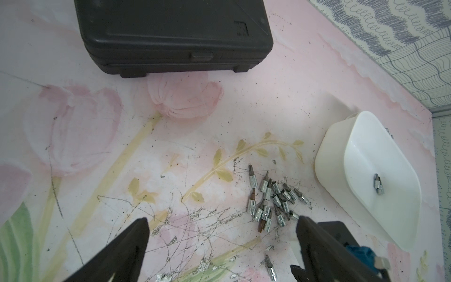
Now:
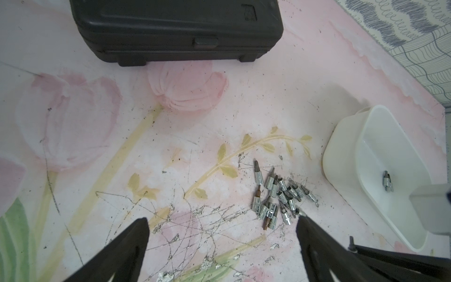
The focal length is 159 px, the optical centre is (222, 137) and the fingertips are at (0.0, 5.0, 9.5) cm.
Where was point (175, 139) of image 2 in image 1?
[173, 145]
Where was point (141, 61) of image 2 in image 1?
[142, 73]
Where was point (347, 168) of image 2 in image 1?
[337, 172]
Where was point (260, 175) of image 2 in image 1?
[254, 179]
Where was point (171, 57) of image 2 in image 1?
[169, 69]
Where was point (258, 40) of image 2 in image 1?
[250, 53]
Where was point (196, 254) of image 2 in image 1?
[193, 256]
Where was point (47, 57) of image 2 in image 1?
[54, 70]
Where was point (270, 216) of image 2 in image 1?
[265, 218]
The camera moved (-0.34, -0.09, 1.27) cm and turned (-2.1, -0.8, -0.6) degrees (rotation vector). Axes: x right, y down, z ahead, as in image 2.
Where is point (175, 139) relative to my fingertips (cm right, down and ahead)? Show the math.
Same point in image 1: (173, 145)
Lens distortion: small
Corrected for the turn = (173, 145) rotated by (2.1, 0.8, 0.6) degrees = (175, 139)
Shift in x = 175 - 175 = 0 px, too small to triangulate
Estimated depth ~ 20.5 cm
Right of the camera = (x - centre x) * depth / focal length = (175 - 222) * 20.5 / 159 = -6.1 cm
Down from the camera = (y - centre y) * depth / focal length = (139 - 137) * 20.5 / 159 = 0.3 cm
From the fingertips = (right, down, depth) - fingertips = (-6.1, 0.3, 20.5) - (0.0, 5.0, 9.5) = (-6.1, -4.7, 11.0) cm
Between the fingers? no
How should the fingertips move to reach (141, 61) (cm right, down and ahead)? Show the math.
Same point in image 1: (142, 73)
Lens distortion: small
Corrected for the turn = (142, 73) rotated by (2.1, 0.8, 0.6) degrees = (144, 66)
Shift in y = 66 - 61 = 5 px, too small to triangulate
Estimated depth ~ 18.4 cm
Right of the camera ~ -9.4 cm
Down from the camera ~ -8.3 cm
From the fingertips = (right, down, depth) - fingertips = (-9.4, -8.3, 18.4) - (0.0, 5.0, 9.5) = (-9.4, -13.3, 8.9) cm
Between the fingers? no
